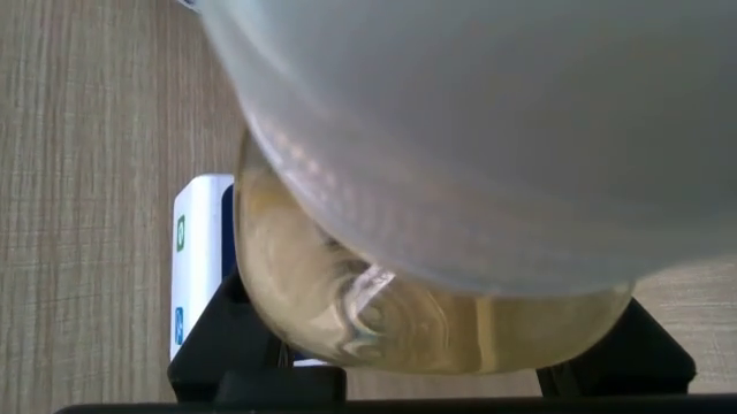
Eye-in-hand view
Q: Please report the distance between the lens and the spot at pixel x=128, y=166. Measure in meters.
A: 0.188
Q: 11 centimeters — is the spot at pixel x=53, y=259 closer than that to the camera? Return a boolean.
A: False
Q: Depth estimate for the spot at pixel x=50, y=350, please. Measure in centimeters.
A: 15.5
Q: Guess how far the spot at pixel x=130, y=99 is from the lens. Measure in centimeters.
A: 19.6
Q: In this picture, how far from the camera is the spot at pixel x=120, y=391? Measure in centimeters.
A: 16.5
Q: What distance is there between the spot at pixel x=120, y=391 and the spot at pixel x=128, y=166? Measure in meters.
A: 0.105
